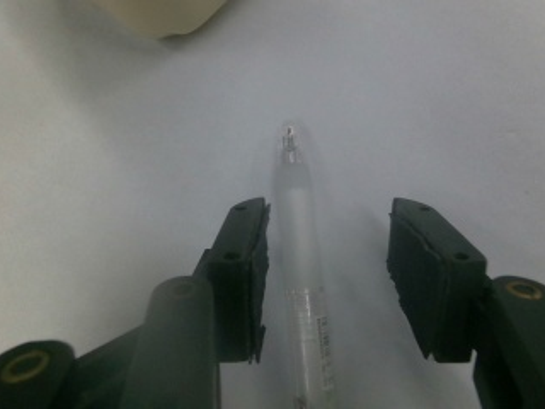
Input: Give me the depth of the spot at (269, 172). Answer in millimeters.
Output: 125 millimeters
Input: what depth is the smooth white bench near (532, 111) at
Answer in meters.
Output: 0.120 meters
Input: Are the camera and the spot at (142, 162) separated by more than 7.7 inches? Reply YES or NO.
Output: NO
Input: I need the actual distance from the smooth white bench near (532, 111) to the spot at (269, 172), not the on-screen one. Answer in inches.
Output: 3.6 inches
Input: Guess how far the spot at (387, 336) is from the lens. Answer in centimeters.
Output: 11.1 centimeters
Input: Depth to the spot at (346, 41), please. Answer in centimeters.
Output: 13.2 centimeters
